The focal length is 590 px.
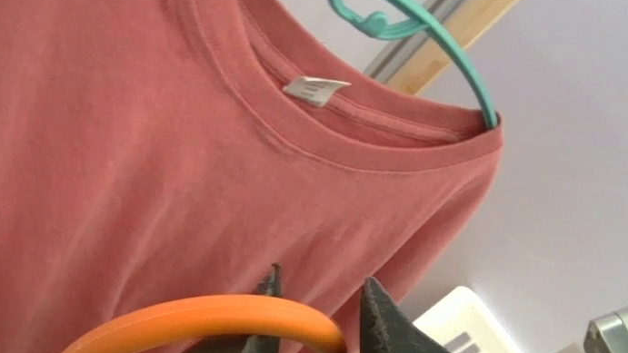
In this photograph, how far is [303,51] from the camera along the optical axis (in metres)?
0.308

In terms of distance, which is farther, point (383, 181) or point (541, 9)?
point (541, 9)

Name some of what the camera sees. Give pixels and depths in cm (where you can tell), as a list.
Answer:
- curved orange hook (184,323): 10.2 cm
- teal hanger (375,1)

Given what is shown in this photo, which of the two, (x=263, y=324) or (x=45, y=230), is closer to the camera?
(x=263, y=324)

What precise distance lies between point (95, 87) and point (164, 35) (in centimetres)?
4.0

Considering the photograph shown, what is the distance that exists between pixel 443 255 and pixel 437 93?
0.233m

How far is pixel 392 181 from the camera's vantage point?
1.231 ft

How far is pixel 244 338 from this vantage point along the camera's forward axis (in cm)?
10.1

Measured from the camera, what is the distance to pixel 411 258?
0.444m

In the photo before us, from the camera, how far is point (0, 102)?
261mm

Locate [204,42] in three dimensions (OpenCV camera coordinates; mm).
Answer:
(-49, -60, 272)

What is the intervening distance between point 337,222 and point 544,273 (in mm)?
489

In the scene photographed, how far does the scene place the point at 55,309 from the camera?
13.65 inches

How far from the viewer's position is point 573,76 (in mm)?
715

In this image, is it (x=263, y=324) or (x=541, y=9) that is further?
(x=541, y=9)

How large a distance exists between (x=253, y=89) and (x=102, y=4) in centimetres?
8.1

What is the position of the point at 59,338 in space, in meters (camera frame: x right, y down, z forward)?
(-0.160, 0.102, 0.365)

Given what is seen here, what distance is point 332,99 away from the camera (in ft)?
1.091
